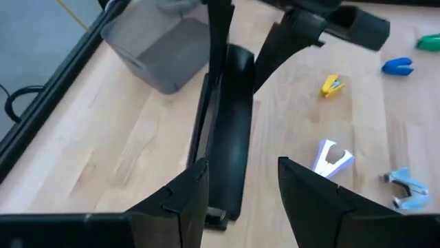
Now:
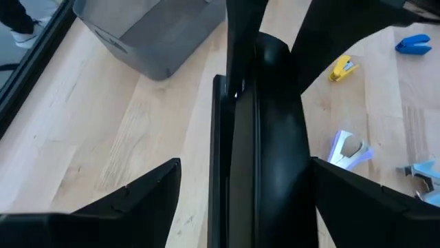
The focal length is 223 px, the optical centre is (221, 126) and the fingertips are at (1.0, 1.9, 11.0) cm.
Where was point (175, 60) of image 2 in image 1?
[182, 76]
